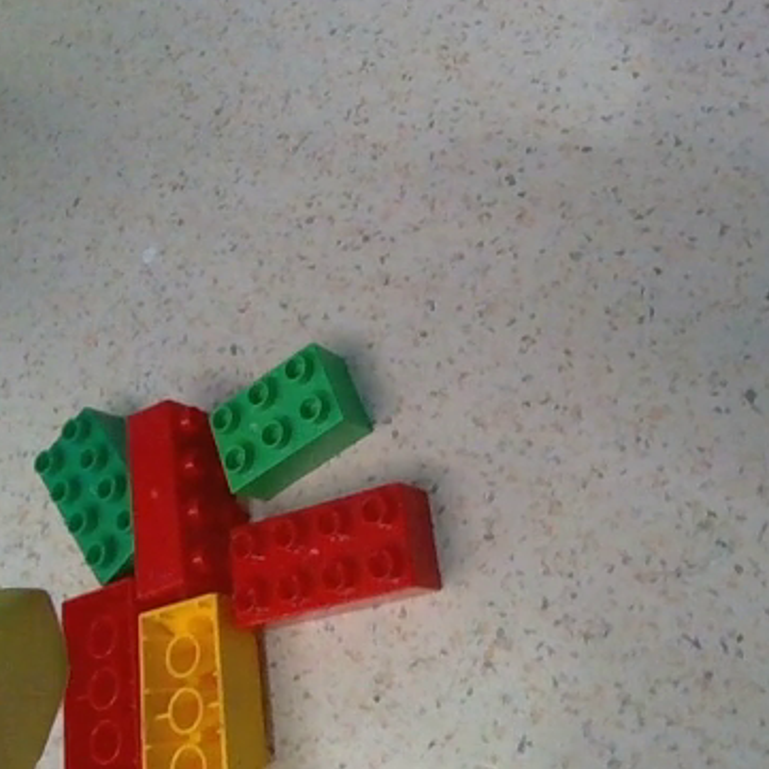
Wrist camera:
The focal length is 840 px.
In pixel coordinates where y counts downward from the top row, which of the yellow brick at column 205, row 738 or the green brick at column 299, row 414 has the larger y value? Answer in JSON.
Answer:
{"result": "the yellow brick"}
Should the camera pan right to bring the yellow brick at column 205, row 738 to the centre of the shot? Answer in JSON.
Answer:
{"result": "no"}
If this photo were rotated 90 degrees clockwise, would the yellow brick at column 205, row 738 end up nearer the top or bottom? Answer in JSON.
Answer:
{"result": "top"}
